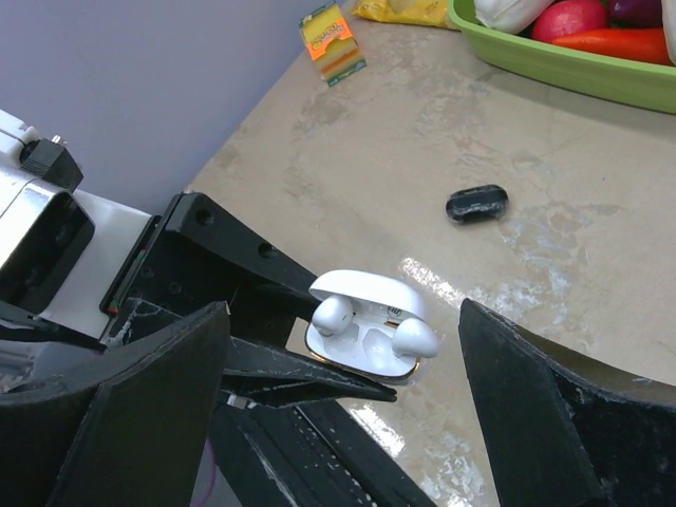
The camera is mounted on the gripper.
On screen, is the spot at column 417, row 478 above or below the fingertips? below
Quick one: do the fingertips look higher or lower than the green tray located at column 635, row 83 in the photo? lower
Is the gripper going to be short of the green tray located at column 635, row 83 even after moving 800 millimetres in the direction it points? no
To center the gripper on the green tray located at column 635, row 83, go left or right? right
